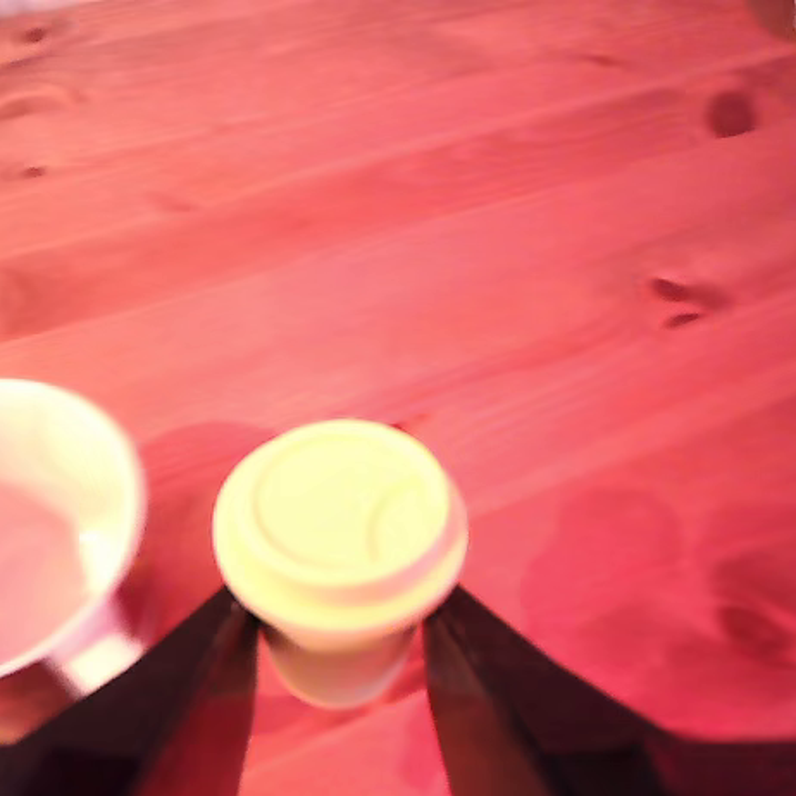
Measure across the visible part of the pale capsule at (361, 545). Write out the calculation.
Physical size ≈ 3.0 cm
Edge pixels: (252, 611), (456, 489)
Size in pixels = √((456 - 252)² + (611 - 489)²) = 238 px
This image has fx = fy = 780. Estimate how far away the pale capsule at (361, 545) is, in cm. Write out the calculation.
Distance = focal length × physical size / size in pixels = 780 × 3.0 / 238 = 9.8 cm
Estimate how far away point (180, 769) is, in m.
0.088
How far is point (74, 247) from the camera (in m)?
0.345
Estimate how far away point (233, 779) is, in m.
0.112
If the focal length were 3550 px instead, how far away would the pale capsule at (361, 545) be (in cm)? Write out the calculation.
Distance = focal length × physical size / size in pixels = 3550 × 3.0 / 238 = 44.7 cm
